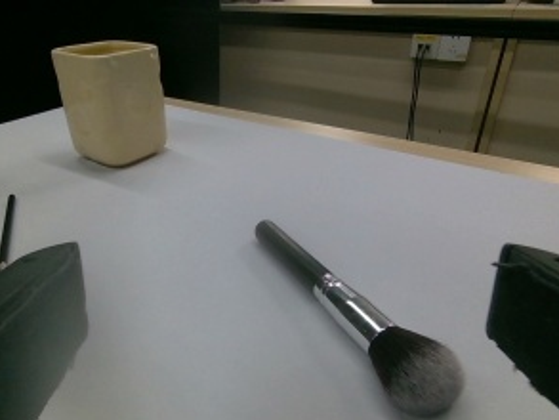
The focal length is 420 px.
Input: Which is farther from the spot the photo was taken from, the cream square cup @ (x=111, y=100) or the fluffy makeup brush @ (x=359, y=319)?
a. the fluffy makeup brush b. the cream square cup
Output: b
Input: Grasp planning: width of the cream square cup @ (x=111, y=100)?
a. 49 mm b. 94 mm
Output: b
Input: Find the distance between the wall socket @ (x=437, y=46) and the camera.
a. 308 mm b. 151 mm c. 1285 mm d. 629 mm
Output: c
